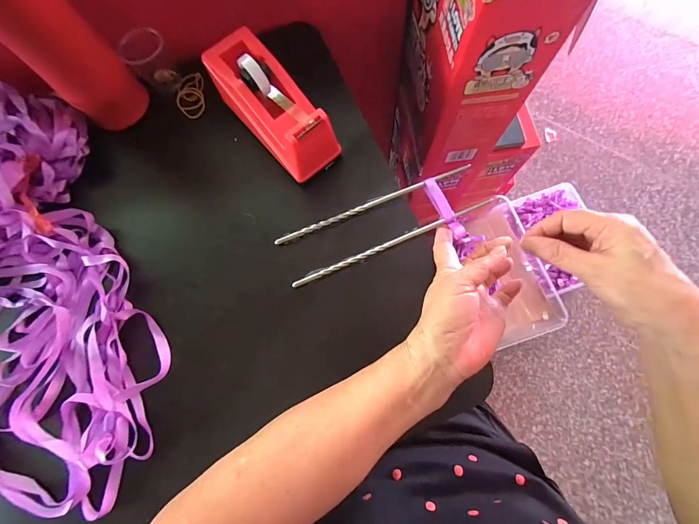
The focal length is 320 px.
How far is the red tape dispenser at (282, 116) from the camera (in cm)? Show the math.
Opposite edges: (217, 43), (328, 165)
Physical size ≈ 16.7 cm
Size in pixels = √((328 − 217)² + (165 − 43)²) = 165 px
Distance = focal length × physical size / size in pixels = 320 × 16.7 / 165 = 32.4 cm
